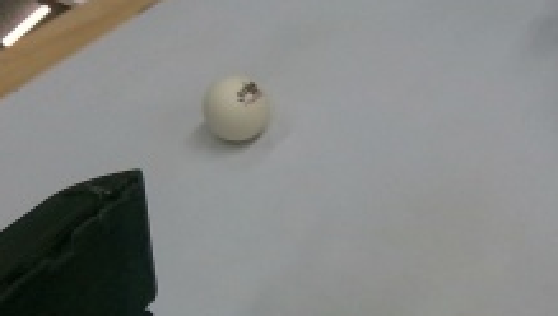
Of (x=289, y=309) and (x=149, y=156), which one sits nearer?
(x=289, y=309)

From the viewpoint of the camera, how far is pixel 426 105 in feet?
1.18

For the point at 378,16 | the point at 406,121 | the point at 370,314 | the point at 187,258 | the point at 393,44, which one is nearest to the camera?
the point at 370,314

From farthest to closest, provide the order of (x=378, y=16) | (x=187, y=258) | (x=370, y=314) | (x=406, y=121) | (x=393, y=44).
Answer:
1. (x=378, y=16)
2. (x=393, y=44)
3. (x=406, y=121)
4. (x=187, y=258)
5. (x=370, y=314)

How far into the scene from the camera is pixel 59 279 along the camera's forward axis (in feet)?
0.24

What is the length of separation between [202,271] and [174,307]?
23 mm

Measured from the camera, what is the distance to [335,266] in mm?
283

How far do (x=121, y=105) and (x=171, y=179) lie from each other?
8.9 cm

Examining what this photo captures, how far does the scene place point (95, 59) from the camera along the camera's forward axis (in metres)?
0.45

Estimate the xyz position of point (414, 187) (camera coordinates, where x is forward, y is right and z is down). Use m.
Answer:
(0.312, 0.078, 0.017)

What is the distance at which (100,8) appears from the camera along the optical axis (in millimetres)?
537

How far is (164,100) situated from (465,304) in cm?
24.9

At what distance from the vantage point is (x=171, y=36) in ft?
1.51

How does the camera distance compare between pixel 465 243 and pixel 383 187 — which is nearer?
pixel 465 243

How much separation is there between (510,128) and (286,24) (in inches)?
8.02

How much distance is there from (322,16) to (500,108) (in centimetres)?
17.4

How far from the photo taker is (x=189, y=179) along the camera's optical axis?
1.132 ft

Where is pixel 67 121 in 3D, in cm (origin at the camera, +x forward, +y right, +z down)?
(40.3, -14.0, -2.5)

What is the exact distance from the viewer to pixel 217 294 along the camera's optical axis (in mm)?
284

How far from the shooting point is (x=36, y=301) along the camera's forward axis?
0.225 feet

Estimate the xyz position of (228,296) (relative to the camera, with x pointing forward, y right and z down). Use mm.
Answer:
(282, -24, 69)

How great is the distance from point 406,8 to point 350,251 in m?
0.24

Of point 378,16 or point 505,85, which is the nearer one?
point 505,85
